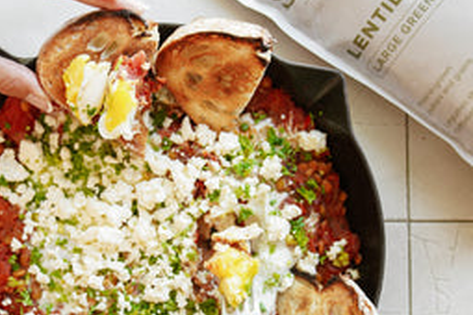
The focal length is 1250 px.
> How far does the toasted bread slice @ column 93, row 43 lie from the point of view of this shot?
I'd say 77.0 cm.
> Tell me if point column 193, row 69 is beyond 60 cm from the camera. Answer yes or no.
yes
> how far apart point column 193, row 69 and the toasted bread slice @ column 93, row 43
The distance is about 6.4 cm.
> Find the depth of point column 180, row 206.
78.4 cm or so.
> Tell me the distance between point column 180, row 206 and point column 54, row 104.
~10.2 cm
